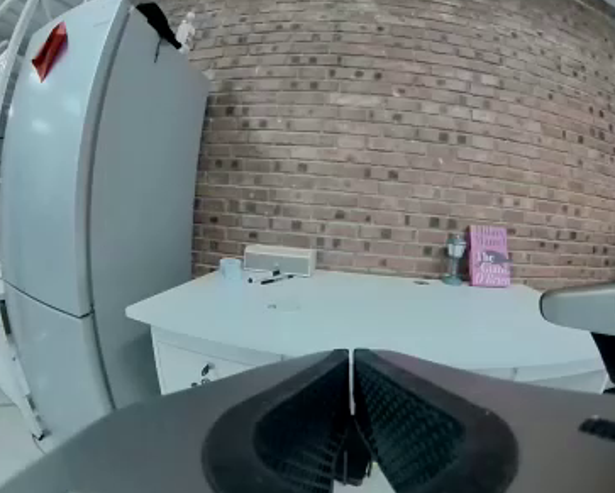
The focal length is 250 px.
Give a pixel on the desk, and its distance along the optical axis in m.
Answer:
[366,305], 0.659 m

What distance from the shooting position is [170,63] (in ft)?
2.299

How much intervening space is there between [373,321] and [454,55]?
1151mm

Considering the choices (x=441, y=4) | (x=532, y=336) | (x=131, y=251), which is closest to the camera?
(x=532, y=336)

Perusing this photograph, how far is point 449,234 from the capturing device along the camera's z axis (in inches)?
36.61

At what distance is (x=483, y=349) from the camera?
16.38 inches

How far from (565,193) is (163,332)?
5.215ft

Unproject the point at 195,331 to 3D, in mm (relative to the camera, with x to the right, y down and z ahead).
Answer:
(-216, 162, 474)

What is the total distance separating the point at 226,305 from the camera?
1.997 ft

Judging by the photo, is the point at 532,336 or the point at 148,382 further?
the point at 148,382

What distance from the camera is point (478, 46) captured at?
2.614ft

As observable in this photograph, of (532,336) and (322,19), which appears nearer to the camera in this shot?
(532,336)

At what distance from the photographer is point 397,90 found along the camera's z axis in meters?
0.893

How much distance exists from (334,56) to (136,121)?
0.801m

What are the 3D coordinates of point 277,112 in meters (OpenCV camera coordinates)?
(-0.139, -0.552, 0.988)

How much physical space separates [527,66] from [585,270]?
1.054 meters

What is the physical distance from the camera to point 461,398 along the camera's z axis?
0.195 ft

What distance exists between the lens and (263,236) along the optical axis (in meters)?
1.060
